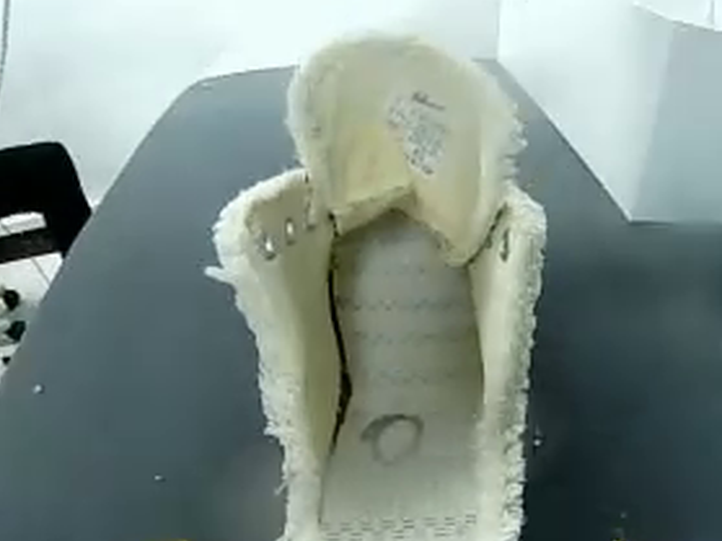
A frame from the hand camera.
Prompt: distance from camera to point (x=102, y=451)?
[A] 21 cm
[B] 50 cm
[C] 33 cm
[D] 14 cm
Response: A

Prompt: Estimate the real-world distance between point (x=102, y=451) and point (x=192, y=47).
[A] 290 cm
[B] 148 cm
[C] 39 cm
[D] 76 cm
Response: B

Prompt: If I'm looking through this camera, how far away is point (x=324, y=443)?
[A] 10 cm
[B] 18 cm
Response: B

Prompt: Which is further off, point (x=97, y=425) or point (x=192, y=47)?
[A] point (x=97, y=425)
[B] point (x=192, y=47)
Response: B

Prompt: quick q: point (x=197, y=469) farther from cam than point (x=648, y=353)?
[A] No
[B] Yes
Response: A

